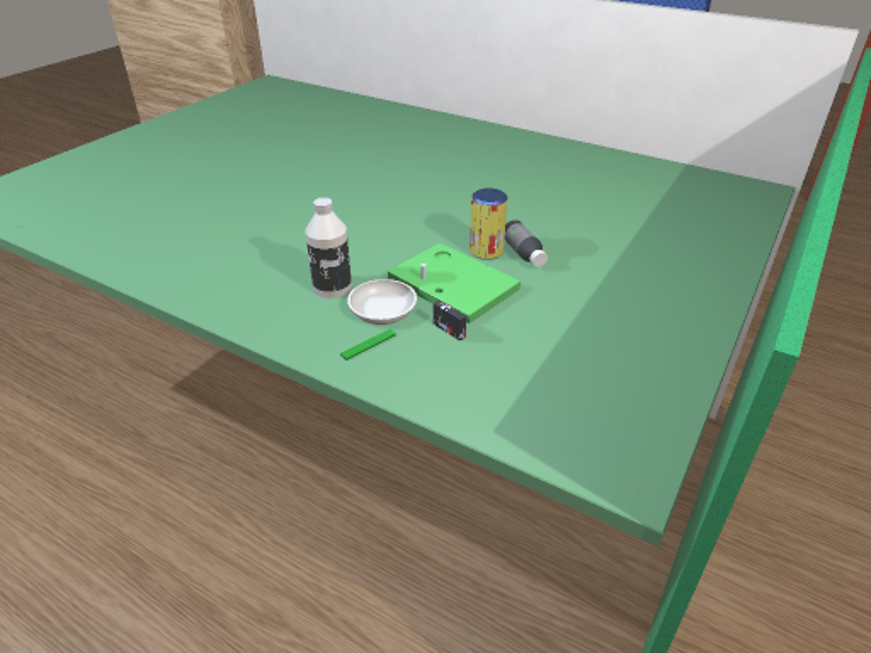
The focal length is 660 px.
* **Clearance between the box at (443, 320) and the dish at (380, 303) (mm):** 40 millimeters
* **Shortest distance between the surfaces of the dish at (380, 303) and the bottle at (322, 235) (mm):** 20 millimeters
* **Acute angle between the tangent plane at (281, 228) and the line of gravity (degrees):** 90°
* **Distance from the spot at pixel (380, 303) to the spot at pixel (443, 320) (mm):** 133 millimeters
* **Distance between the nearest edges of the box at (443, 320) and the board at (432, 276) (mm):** 30 millimeters
